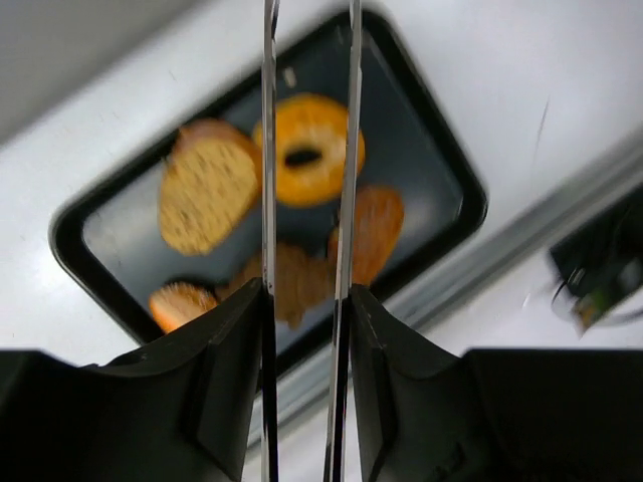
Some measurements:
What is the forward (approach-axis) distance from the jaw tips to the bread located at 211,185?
Close to 14.6 centimeters.
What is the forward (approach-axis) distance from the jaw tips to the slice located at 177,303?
Close to 8.3 centimeters.
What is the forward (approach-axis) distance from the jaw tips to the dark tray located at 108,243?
Close to 13.3 centimeters.
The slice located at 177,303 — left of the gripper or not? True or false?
true
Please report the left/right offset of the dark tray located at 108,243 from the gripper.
Roughly 18.1 centimeters to the left.
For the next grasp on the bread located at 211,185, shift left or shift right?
Left for the bread located at 211,185.
